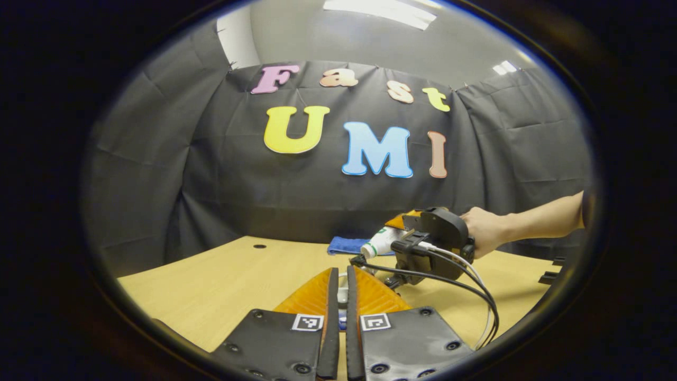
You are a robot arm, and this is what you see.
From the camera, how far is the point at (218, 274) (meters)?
0.316
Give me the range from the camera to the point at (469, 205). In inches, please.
31.8
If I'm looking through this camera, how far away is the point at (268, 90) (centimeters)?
79.8
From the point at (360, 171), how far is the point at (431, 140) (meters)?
0.509
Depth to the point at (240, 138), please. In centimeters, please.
74.5
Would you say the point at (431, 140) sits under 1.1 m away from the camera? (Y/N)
Y
